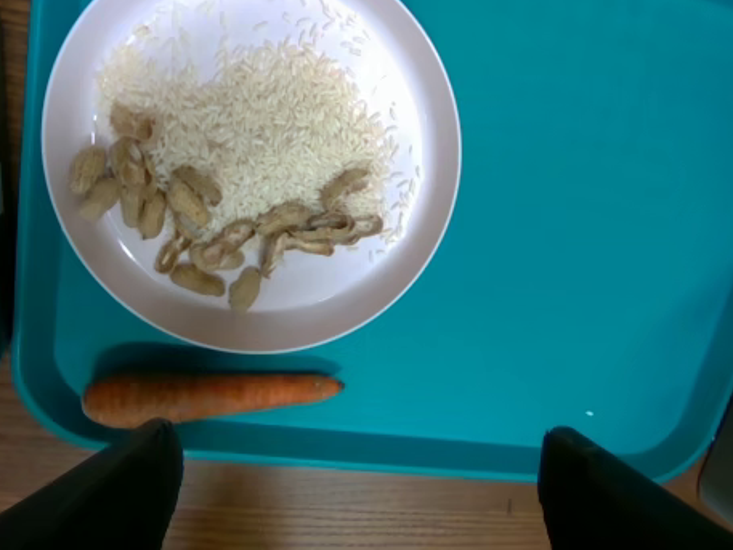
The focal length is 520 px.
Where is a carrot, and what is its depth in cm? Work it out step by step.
Position in the image: (127, 400)
Edges: (84, 402), (323, 399)
Size in the image = √((323 - 84)² + (402 - 399)²) = 239 px
True size ≈ 11.7 cm
Depth = focal length · true size / size in the image = 520 · 11.7 / 239 = 25.5 cm
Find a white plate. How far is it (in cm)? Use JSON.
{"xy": [326, 294], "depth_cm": 27.5}
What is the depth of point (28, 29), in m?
0.23
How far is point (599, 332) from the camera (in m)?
0.32
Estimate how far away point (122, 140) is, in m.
0.23
